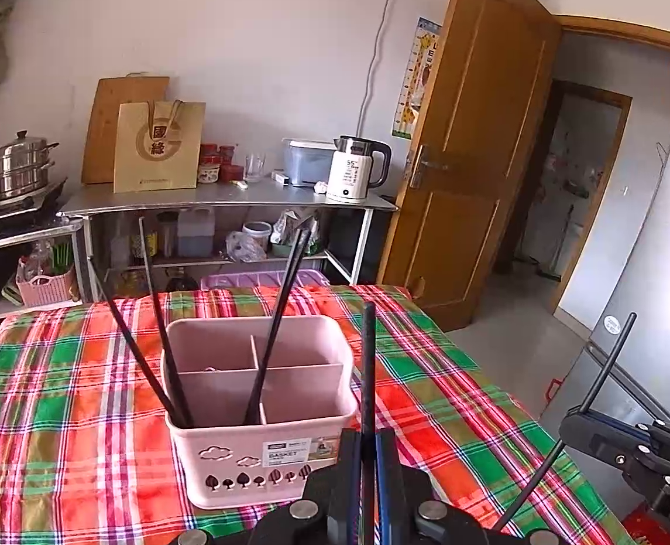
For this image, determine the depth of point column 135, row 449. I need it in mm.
291
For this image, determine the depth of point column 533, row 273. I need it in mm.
3457
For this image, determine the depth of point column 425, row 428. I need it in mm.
388
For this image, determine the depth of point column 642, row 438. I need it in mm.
119
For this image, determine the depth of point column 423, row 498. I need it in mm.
74
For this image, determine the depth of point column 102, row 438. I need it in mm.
292
